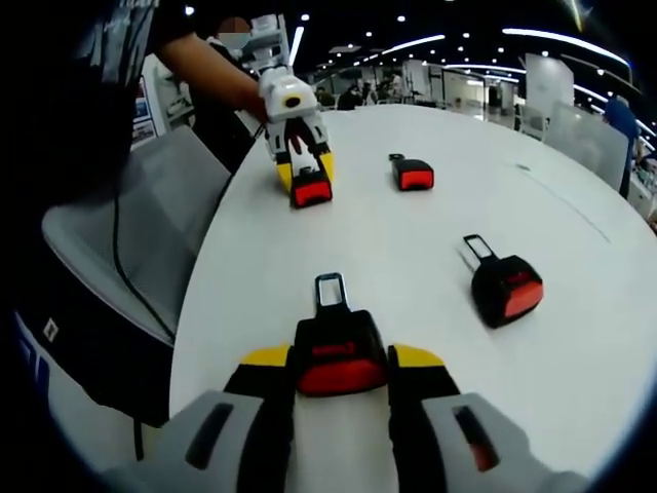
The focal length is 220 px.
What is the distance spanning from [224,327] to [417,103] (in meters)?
6.097

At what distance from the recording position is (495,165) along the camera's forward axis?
0.331 meters

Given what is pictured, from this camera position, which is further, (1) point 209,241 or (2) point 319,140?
(2) point 319,140

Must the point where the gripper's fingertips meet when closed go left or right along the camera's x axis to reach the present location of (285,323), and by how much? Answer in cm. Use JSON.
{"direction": "left", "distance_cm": 4.2}

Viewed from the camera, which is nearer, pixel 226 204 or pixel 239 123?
pixel 226 204

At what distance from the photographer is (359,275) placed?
0.179 m

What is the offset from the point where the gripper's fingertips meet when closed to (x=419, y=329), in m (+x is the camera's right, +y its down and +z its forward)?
(0.052, -0.009, 0.009)

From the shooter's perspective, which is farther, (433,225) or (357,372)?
(433,225)

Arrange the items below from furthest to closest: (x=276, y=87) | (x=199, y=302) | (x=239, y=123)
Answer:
1. (x=239, y=123)
2. (x=276, y=87)
3. (x=199, y=302)

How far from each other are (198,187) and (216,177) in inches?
3.12

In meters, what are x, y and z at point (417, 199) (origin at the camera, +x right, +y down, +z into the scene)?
(0.102, -0.066, 0.256)

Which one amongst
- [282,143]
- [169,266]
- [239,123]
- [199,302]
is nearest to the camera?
[199,302]

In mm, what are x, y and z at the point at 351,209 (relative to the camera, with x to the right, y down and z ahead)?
(18, -52, 259)

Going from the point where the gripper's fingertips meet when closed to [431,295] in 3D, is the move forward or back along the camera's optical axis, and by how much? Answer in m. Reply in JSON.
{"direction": "forward", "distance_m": 0.027}

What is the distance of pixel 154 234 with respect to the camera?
8.06 inches

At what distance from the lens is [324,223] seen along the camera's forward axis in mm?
244

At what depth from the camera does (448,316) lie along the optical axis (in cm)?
13.6

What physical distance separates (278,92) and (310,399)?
0.338m

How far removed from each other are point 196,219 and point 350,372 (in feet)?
1.113

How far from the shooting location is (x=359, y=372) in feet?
0.315

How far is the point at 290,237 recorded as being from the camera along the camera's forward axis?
0.765 ft

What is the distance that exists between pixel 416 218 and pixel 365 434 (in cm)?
20.9

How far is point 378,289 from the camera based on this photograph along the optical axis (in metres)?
0.166

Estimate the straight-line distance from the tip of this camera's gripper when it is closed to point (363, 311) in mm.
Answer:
28

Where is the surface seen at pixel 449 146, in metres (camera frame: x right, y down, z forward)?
(0.271, -0.255, 0.428)

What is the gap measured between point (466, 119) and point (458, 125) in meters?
0.286

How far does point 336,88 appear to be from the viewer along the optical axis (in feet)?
16.070
